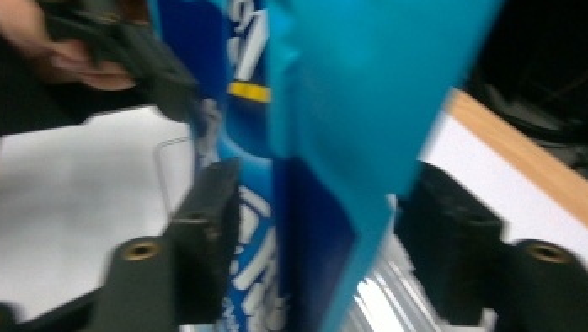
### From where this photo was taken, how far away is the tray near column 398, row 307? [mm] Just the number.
268

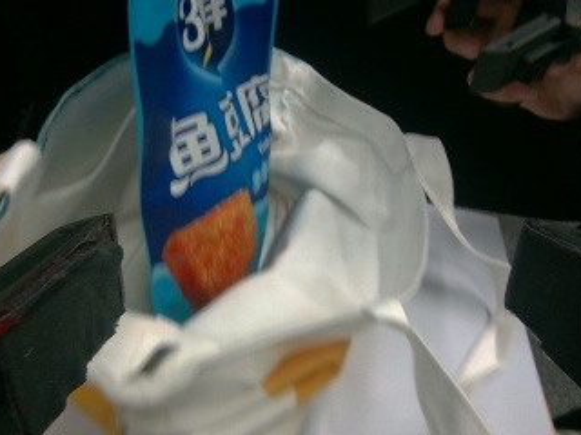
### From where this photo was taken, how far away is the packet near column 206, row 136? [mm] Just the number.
215

